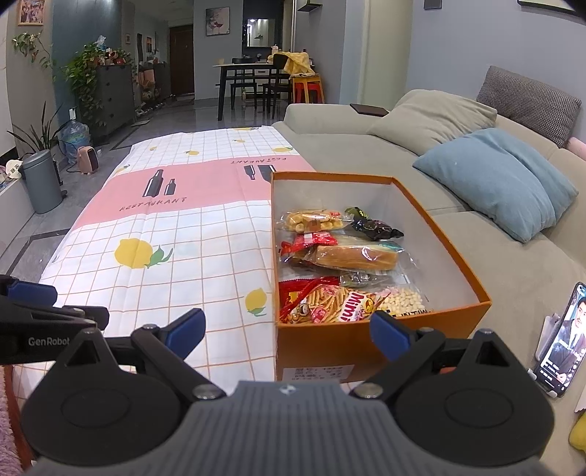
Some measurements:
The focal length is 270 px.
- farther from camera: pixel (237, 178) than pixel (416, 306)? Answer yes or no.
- yes
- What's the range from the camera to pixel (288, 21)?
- approximately 3.48 m
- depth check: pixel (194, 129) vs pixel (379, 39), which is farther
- pixel (194, 129)
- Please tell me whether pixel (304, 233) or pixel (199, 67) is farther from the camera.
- pixel (199, 67)
